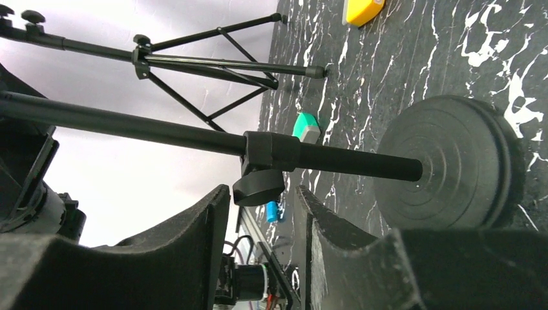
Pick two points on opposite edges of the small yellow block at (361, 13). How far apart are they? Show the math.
Physical size ≈ 3.7 cm
Opposite edges: (345, 13), (378, 13)
Size in pixels = 378 - 345 = 33 px
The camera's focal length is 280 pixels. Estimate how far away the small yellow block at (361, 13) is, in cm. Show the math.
Depth = focal length * physical size / size in pixels = 280 * 3.7 / 33 = 31.4 cm
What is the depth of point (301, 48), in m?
0.501
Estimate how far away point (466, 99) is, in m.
0.182
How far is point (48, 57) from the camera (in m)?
0.601
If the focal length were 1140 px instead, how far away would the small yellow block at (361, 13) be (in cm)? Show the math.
Depth = focal length * physical size / size in pixels = 1140 * 3.7 / 33 = 127.8 cm
